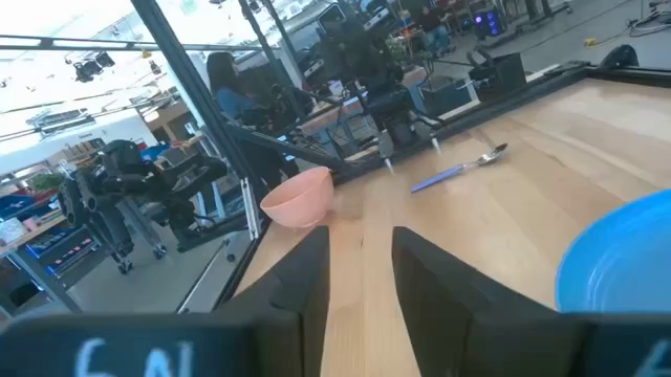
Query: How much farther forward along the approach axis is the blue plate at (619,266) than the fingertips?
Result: Estimated 5.3 in.
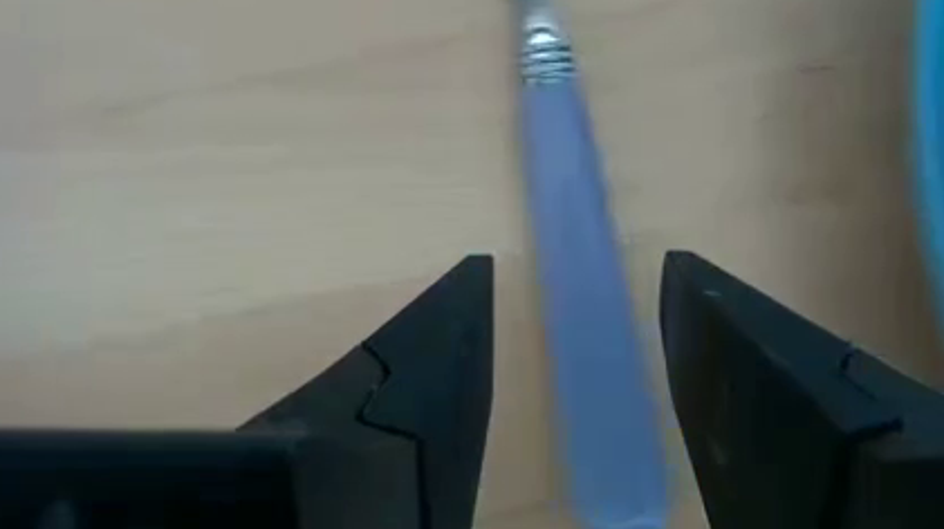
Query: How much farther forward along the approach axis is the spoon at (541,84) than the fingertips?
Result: Estimated 2.1 in.
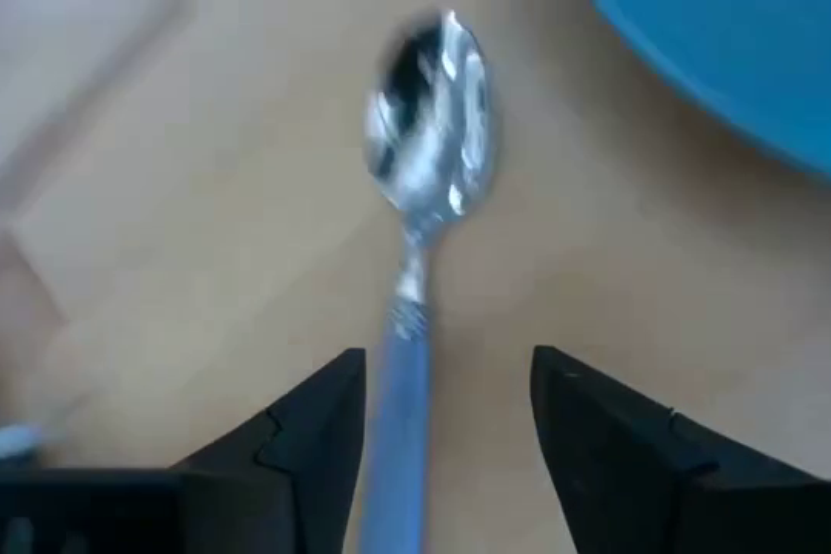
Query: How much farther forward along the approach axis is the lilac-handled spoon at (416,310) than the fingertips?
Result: Estimated 1.3 in.
